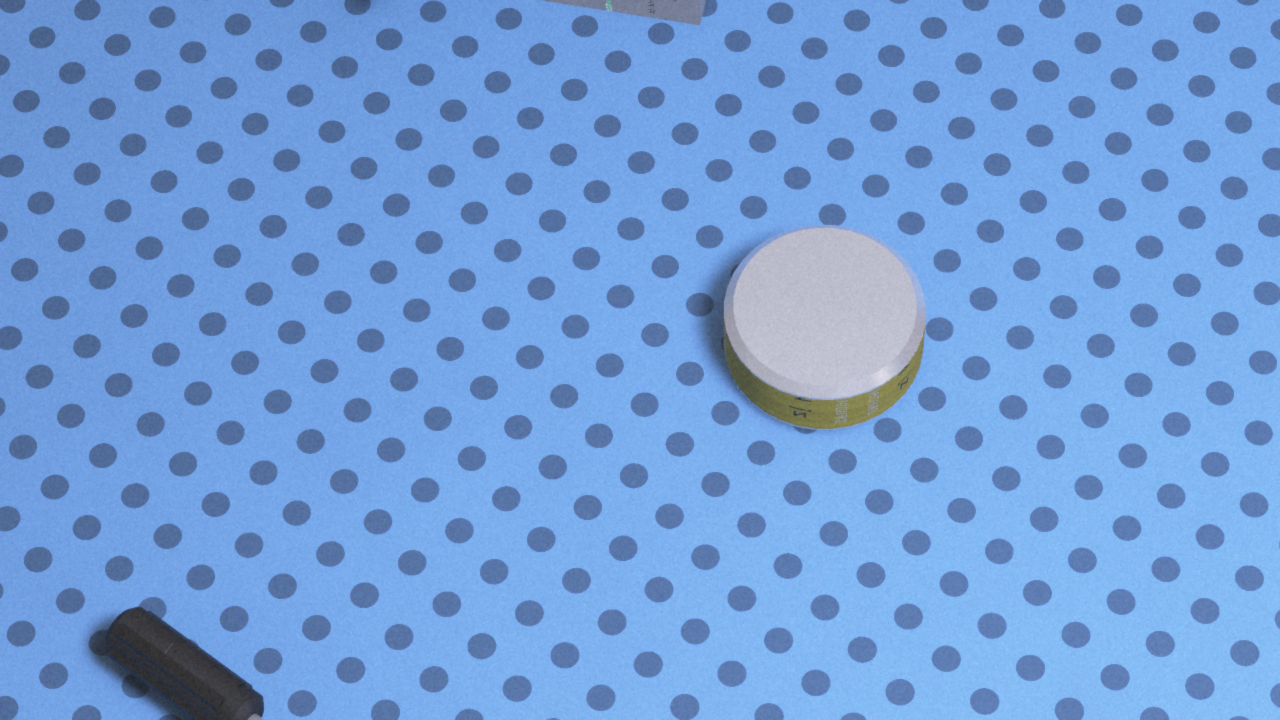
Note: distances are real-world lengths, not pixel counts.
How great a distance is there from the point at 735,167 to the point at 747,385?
12.0 centimetres

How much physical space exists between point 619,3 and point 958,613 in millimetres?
332

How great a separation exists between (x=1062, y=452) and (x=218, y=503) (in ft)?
1.164

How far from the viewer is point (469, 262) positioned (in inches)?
69.06

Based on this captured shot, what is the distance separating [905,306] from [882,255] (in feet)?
0.087

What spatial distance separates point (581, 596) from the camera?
167.3cm

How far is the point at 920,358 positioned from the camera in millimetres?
1712

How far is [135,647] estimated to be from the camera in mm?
1638

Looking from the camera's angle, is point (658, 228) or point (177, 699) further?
point (658, 228)

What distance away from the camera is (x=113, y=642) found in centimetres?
164.4

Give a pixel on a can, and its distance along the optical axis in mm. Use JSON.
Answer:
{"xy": [824, 327], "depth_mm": 1694}

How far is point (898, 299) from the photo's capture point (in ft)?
5.577

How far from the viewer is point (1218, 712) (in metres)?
1.641

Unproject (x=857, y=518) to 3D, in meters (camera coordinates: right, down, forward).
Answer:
(0.091, 0.066, 1.688)

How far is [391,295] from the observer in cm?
174.7

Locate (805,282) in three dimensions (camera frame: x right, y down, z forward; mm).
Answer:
(70, -33, 1705)

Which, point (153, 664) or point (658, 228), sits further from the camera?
point (658, 228)
